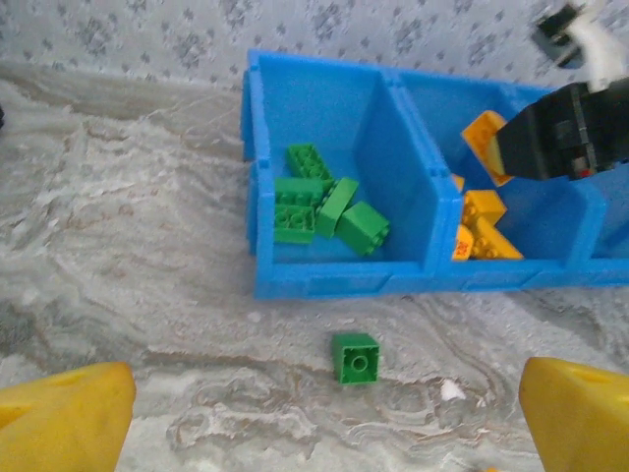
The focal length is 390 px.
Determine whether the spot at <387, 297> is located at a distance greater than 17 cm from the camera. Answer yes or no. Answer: Yes.
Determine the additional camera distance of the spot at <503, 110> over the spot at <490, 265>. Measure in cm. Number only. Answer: 9.1
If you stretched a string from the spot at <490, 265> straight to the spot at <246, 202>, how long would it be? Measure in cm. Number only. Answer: 25.0
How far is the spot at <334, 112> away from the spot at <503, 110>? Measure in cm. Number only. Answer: 19.5
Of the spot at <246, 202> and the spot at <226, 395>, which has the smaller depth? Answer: spot at <226, 395>
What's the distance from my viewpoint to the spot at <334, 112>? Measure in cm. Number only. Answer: 45.5
